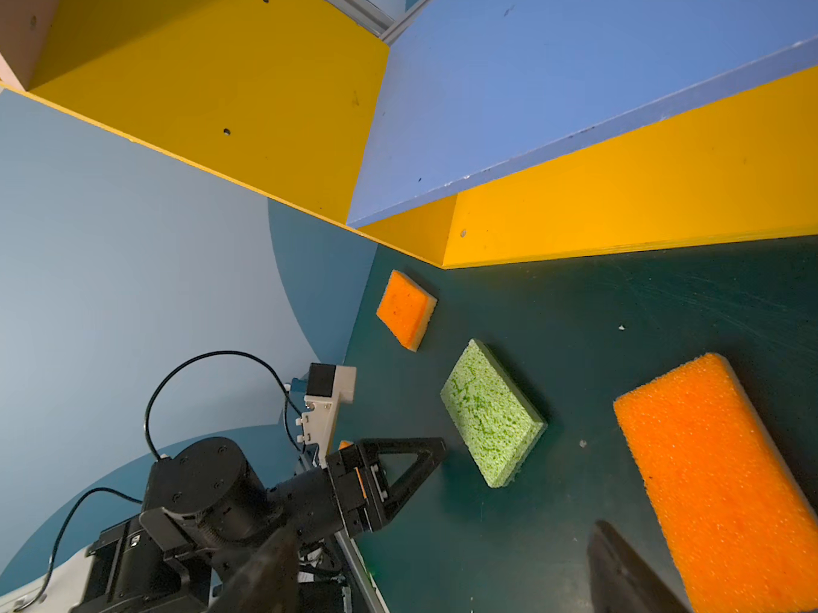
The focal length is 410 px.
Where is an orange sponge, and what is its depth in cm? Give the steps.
Pixel: (753, 551)
Edges: (665, 538), (790, 475)
Apparent size = √((790 − 665)² + (538 − 475)²) = 140 px
Real size ≈ 6.9 cm
Depth = focal length × real size / apparent size = 410 × 6.9 / 140 = 20.2 cm
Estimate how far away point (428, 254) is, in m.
0.495
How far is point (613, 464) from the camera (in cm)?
28.4
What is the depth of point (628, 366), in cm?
29.3
